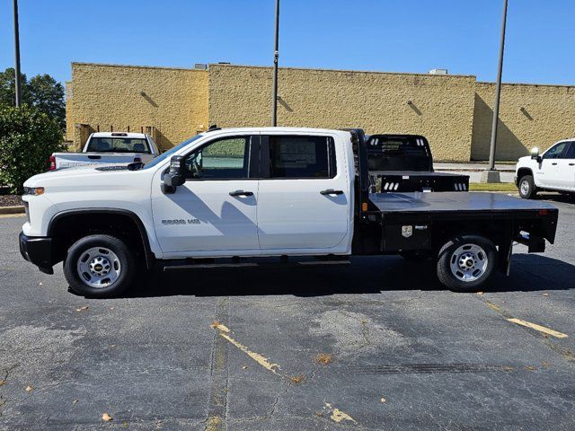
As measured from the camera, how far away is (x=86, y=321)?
5367mm

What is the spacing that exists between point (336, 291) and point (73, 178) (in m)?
3.37

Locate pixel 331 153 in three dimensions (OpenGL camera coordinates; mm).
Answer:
(513, 724, -6152)

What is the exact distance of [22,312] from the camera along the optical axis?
560 centimetres

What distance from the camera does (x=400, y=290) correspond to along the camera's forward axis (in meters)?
6.65

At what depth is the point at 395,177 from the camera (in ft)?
29.7

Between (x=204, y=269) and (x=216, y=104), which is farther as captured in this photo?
(x=216, y=104)

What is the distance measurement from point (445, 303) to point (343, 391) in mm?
2622

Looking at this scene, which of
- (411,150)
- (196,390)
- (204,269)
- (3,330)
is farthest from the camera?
(411,150)

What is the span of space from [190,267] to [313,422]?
2.88 meters

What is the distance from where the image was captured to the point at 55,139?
14031 mm

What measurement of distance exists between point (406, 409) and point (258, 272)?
392 centimetres

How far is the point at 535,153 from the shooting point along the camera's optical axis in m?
15.3

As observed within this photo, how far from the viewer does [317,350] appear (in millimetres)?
4695

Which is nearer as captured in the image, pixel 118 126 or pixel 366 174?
pixel 366 174

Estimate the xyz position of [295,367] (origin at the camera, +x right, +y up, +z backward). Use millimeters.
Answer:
(63, -1263, -4340)

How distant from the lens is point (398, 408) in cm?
372

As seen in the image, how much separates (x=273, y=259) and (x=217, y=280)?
39.7 inches

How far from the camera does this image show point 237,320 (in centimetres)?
545

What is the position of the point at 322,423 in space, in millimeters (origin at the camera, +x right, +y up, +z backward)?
(238, -1396, -3510)

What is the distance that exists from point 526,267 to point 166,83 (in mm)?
32615

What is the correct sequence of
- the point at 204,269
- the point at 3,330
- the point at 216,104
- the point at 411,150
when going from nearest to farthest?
the point at 3,330 < the point at 204,269 < the point at 411,150 < the point at 216,104
